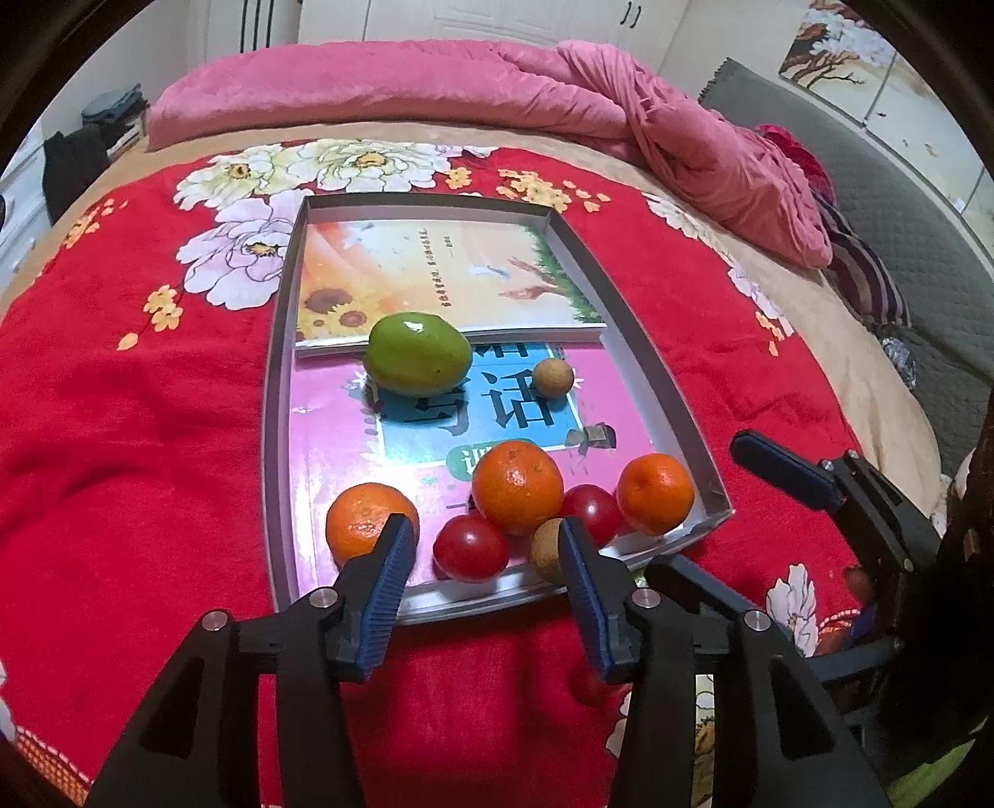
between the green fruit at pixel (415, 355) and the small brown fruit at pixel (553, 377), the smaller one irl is the small brown fruit.
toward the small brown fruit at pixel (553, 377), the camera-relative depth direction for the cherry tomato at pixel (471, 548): farther
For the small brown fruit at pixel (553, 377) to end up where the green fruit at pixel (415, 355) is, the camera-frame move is 7.0 cm to the left, 0.6 cm up and 3.6 cm back.
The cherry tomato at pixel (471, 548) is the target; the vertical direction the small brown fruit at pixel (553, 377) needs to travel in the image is down.
